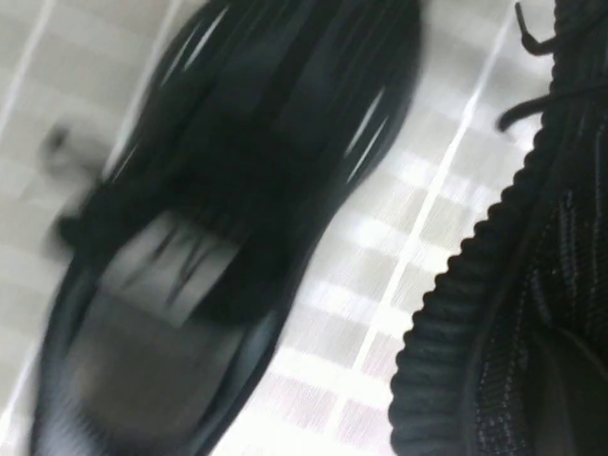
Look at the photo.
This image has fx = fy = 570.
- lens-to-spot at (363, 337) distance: 28.7 cm
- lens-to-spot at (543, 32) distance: 28.0 cm
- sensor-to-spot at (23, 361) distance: 27.7 cm
